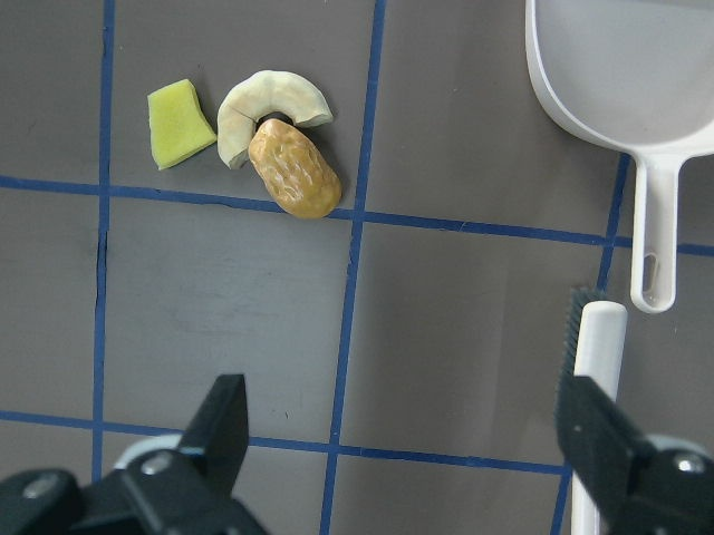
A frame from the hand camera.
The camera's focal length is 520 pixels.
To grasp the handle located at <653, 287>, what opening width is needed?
Approx. 3.1 cm.
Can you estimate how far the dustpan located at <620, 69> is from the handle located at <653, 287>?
Approx. 20.4 cm.
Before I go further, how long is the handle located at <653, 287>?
Approx. 12.7 cm.
